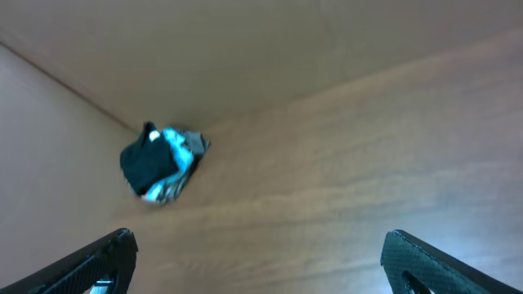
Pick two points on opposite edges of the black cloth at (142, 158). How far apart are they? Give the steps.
Actual size: about 18.4 cm
Opposite edges: (123, 172), (167, 142)
Size in the image = sqrt((167 - 123)^2 + (172 - 142)^2) = 53 px
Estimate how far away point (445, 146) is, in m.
0.535
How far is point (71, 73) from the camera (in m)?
0.947
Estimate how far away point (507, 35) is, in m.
0.627
